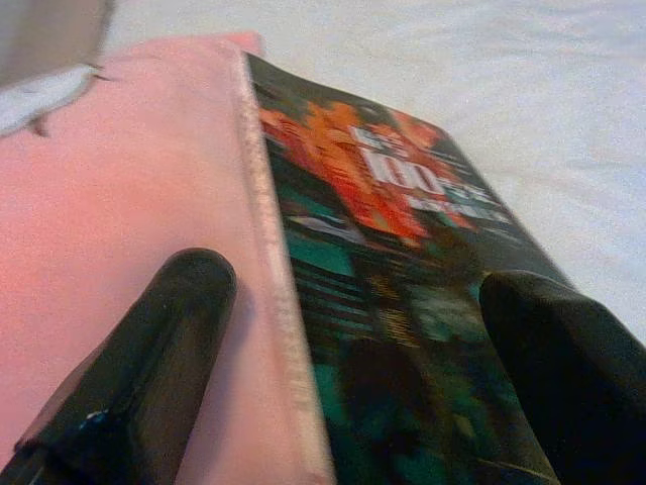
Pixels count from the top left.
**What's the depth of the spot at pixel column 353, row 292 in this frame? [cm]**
12.3

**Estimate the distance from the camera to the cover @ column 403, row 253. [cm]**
14.9

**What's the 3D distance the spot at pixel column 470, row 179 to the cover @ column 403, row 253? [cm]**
10.4

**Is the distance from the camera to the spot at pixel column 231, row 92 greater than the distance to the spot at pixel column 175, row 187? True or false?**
true

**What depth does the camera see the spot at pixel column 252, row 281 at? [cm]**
11.2

